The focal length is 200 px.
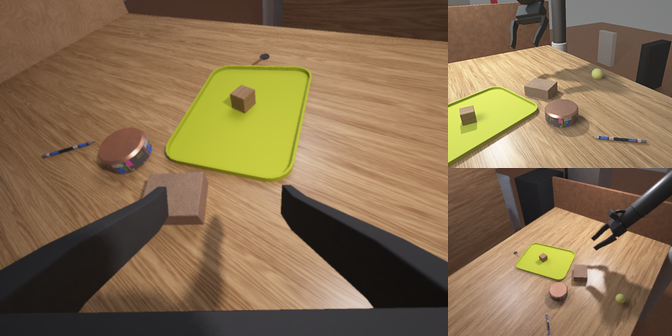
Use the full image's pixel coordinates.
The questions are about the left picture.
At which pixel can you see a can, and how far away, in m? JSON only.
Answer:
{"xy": [125, 150], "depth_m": 0.336}

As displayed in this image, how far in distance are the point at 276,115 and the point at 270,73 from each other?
5.40 inches

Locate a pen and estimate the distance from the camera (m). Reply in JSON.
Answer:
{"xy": [66, 149], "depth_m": 0.412}

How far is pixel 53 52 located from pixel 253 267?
40.49 inches

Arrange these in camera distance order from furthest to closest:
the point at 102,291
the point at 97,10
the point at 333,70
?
the point at 97,10
the point at 333,70
the point at 102,291

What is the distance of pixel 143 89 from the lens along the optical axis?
1.658ft

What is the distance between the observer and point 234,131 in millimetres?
362

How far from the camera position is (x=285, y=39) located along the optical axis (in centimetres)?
52.6

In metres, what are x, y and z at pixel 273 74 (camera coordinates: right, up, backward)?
(0.108, 0.206, -0.443)

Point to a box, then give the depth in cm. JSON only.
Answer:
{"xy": [183, 196], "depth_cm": 26.8}

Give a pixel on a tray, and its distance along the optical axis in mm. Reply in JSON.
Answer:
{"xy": [240, 134], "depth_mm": 356}

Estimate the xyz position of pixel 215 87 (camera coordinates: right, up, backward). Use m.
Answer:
(-0.019, 0.178, -0.451)

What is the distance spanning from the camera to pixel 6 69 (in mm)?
693

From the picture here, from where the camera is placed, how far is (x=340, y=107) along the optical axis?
35.5 centimetres

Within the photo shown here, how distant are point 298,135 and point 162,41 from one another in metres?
0.582

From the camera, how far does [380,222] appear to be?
239mm

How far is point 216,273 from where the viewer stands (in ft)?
0.782

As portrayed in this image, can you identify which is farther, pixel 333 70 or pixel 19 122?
pixel 19 122

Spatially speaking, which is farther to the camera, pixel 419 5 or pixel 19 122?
pixel 419 5

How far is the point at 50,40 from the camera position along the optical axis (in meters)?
0.751

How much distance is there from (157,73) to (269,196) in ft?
1.512

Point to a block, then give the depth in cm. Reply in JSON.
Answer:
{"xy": [243, 98], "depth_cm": 35.9}

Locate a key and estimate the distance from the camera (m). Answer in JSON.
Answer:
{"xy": [261, 58], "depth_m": 0.486}
